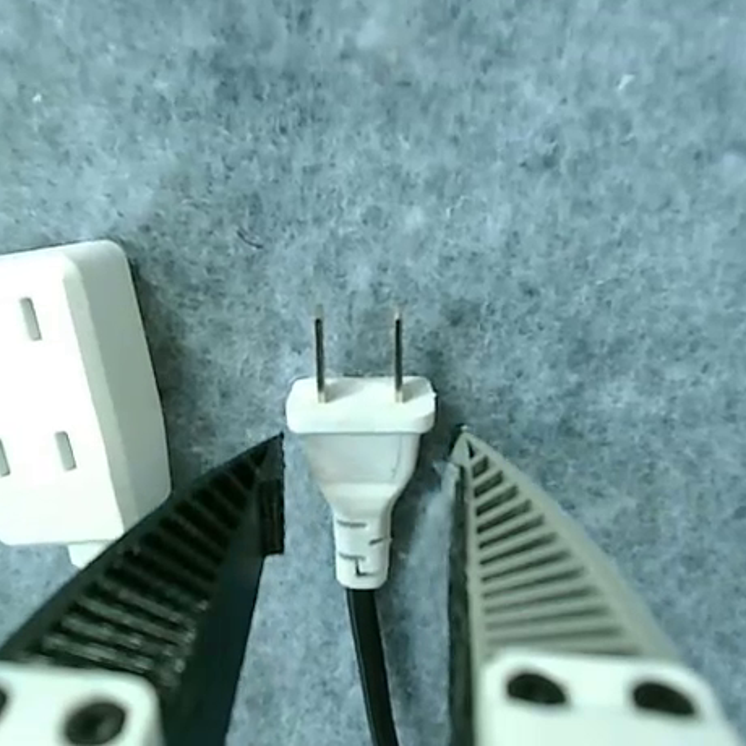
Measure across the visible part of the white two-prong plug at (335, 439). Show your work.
Real size ≈ 2.2 cm
Edge pixels: (289, 425), (415, 463)
Size in the image = √((415 − 289)² + (463 − 425)²) = 132 px
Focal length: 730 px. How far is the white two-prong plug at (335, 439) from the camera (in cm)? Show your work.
Depth = focal length × real size ÷ size in the image = 730 × 2.2 ÷ 132 = 12.2 cm
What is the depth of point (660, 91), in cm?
11.0
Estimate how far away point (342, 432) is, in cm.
12.0
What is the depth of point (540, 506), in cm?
10.4
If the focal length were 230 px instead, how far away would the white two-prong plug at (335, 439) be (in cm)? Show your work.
Depth = focal length × real size ÷ size in the image = 230 × 2.2 ÷ 132 = 3.8 cm
